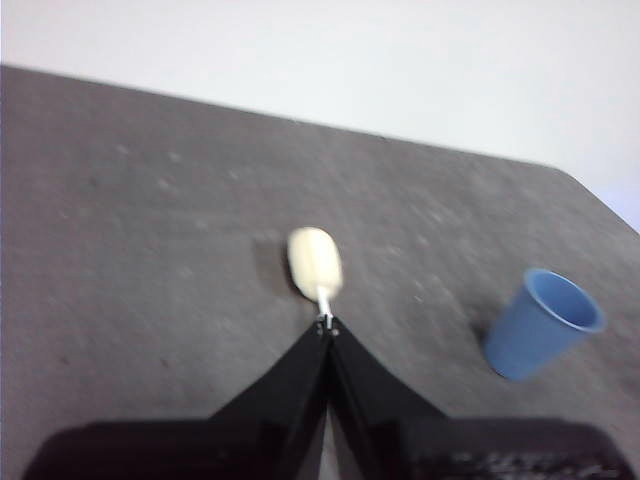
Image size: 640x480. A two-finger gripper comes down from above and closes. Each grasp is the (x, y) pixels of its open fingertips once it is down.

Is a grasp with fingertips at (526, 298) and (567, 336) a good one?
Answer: No

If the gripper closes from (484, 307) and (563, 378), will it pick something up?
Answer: No

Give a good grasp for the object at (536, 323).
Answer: [[509, 287], [585, 348]]

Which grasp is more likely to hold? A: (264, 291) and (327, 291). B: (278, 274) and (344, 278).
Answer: B

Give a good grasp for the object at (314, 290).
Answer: [[277, 258], [345, 286]]

